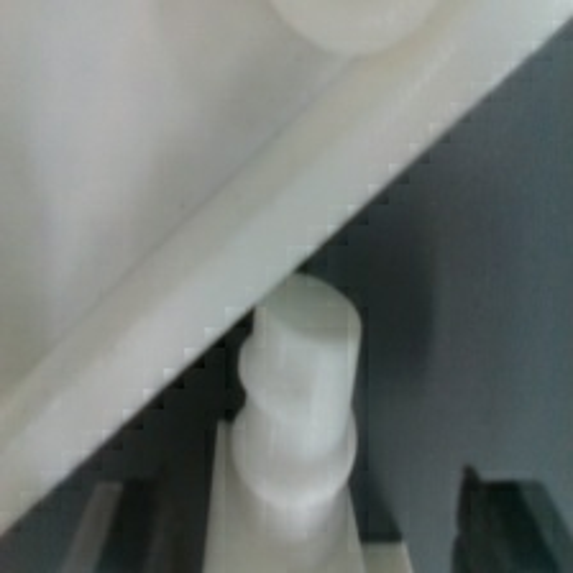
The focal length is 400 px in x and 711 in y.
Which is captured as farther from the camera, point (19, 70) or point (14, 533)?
point (14, 533)

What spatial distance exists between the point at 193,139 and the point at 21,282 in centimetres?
3.9

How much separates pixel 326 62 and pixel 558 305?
0.065 m

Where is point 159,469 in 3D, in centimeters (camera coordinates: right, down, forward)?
(-3.1, 2.5, 9.6)

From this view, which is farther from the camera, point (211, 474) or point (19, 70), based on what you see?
point (211, 474)

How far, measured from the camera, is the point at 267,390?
0.068 m

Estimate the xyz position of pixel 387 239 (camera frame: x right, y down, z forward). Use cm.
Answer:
(2.1, -0.5, 8.9)

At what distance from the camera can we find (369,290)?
0.299 ft

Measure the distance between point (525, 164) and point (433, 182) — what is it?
0.020m

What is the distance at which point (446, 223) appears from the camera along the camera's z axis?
0.294 ft

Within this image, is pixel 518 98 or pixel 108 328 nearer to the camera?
pixel 108 328

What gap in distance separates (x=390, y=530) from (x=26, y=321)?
3.52 inches

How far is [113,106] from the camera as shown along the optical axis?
0.078 meters

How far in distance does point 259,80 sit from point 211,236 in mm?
26

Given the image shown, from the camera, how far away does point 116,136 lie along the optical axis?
3.12 inches

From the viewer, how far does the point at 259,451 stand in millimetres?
70

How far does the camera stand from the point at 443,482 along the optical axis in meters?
0.104

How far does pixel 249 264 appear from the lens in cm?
5.5

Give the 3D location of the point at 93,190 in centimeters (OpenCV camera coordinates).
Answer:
(-3.9, -1.0, 8.1)

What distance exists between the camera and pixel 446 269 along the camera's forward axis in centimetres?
9.2
